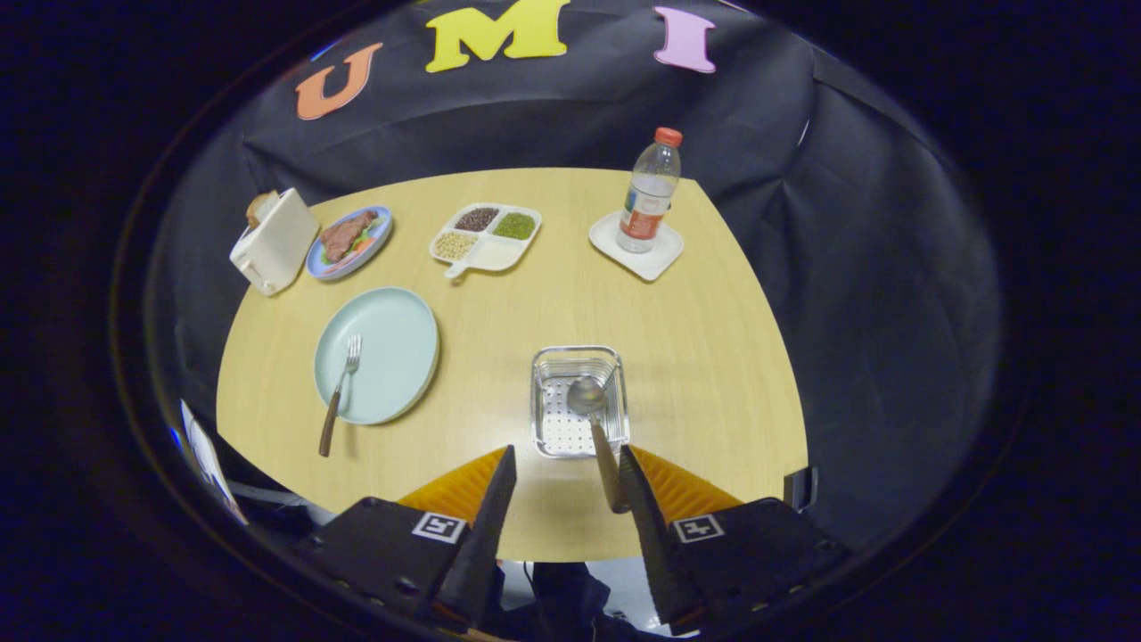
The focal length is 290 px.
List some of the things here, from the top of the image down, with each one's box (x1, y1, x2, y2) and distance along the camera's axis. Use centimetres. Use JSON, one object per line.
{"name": "plastic bottle", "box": [616, 128, 682, 253], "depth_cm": 29.2}
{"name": "white divided tray", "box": [428, 202, 542, 279], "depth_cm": 41.0}
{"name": "light blue plate", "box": [314, 287, 439, 424], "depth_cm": 33.3}
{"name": "metal basket", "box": [530, 346, 629, 458], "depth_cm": 27.7}
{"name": "bread slice", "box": [629, 445, 743, 525], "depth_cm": 8.8}
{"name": "bread slice", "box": [398, 446, 507, 524], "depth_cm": 8.5}

